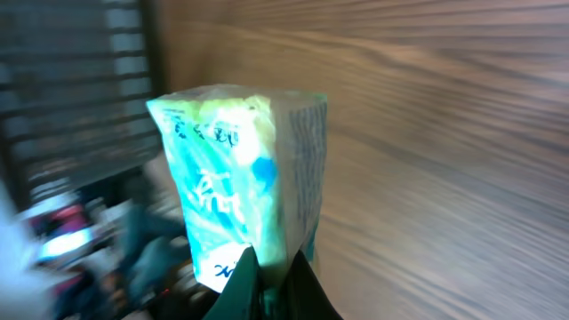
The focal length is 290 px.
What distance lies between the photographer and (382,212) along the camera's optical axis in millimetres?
250

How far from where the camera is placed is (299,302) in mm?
62

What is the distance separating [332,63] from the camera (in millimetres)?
250

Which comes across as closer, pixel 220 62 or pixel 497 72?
pixel 497 72

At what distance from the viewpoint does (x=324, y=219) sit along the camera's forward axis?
31.0cm

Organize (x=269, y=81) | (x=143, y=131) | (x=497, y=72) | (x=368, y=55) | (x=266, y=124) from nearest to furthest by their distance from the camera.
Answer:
(x=266, y=124) → (x=497, y=72) → (x=368, y=55) → (x=269, y=81) → (x=143, y=131)

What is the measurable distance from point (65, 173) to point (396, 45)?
1.745ft

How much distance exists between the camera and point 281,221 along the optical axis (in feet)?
0.242

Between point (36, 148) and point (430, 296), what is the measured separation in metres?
0.552

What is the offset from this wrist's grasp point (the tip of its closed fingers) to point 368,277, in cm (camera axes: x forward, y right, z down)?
(18.7, 8.5, 8.2)

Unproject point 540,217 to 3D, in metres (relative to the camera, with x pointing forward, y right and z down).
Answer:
(0.166, 0.150, 0.034)

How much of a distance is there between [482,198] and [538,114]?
60mm

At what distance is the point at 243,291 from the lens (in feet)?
0.217

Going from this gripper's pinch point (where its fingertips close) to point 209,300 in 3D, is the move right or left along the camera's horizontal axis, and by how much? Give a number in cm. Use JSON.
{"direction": "left", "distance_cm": 10.6}

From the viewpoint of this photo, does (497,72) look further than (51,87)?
No

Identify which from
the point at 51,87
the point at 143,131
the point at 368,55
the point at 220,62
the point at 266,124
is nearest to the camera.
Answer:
the point at 266,124

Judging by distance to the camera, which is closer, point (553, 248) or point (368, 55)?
point (553, 248)

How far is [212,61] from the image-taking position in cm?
40.6

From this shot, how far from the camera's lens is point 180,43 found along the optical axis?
1.537ft

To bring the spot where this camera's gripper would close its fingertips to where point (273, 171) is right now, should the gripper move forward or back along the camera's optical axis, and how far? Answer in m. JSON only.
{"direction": "back", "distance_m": 0.026}

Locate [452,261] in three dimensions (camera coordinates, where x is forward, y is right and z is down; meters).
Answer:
(0.213, 0.127, 0.077)

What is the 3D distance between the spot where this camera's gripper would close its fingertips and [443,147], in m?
0.158

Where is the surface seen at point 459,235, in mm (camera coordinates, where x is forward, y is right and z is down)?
(204, 127, 55)

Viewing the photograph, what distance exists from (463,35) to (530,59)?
3.7 centimetres

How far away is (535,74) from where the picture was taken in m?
0.152

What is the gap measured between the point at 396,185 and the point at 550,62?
0.121 metres

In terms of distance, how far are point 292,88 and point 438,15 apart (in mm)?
148
